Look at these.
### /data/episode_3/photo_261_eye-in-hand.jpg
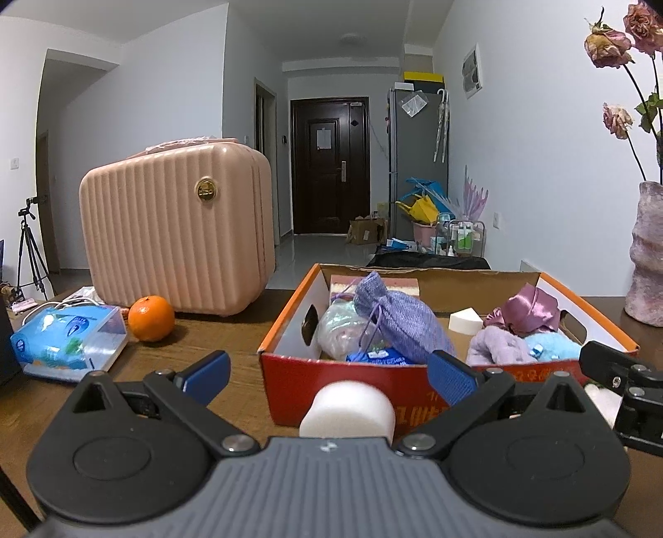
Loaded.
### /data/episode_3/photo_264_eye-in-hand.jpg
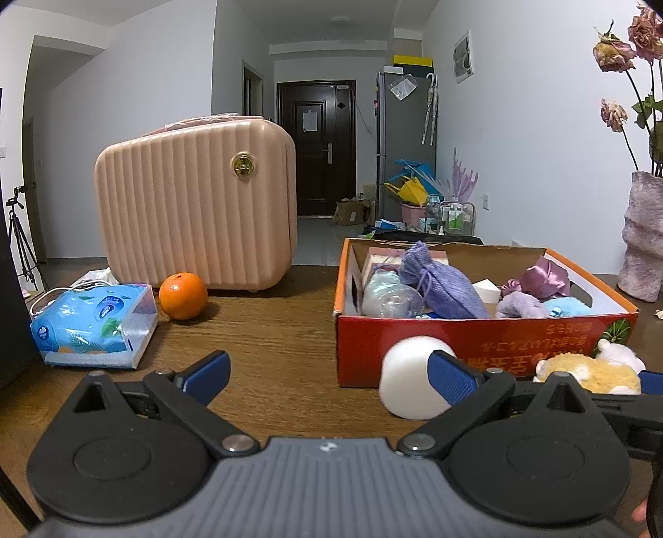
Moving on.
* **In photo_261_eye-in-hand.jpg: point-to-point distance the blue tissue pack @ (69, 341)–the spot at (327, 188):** 4578 mm
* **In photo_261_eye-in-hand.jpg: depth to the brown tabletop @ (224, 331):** 383 mm
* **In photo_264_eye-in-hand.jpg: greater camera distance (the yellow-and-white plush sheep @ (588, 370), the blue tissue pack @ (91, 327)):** the blue tissue pack
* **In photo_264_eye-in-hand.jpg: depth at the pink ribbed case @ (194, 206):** 371 mm
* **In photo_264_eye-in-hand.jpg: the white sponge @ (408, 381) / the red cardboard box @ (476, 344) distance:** 69 mm
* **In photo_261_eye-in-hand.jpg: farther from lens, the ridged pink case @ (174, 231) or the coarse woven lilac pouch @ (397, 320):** the ridged pink case
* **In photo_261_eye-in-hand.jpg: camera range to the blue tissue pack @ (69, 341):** 235 mm
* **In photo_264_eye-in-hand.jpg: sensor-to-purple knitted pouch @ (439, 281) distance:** 282 mm
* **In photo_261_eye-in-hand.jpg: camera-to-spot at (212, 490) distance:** 43 mm
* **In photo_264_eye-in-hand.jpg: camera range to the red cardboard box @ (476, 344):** 223 mm
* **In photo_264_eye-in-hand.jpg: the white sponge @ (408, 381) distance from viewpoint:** 202 mm
